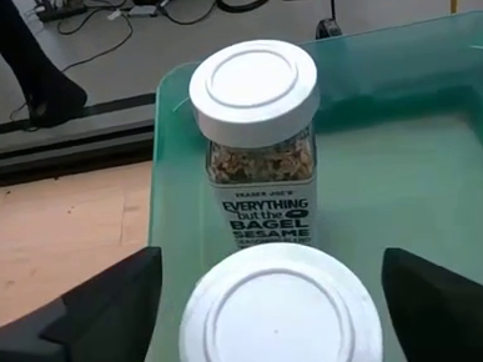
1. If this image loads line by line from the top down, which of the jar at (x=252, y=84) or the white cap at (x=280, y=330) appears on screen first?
the jar
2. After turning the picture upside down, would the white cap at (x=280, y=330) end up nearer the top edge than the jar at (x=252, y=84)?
yes
